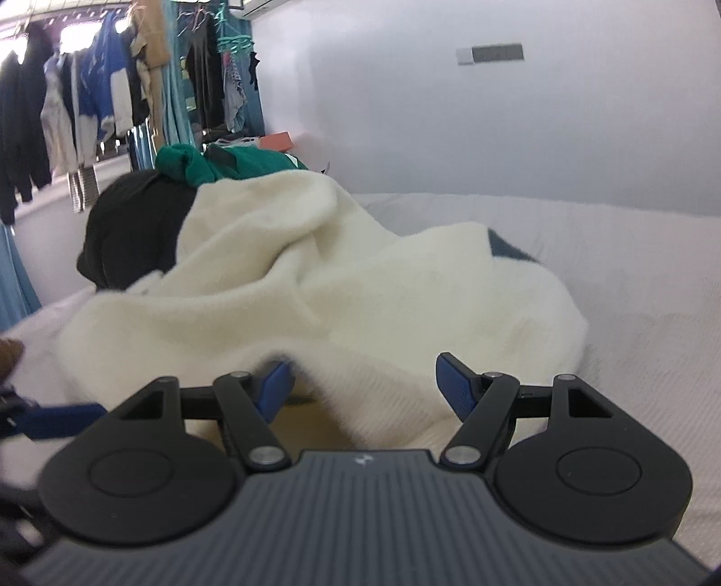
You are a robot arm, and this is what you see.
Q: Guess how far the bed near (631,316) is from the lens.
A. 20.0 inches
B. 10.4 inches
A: B
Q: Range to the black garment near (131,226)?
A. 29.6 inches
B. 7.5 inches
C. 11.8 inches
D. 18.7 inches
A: D
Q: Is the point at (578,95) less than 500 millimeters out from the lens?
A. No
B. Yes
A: A
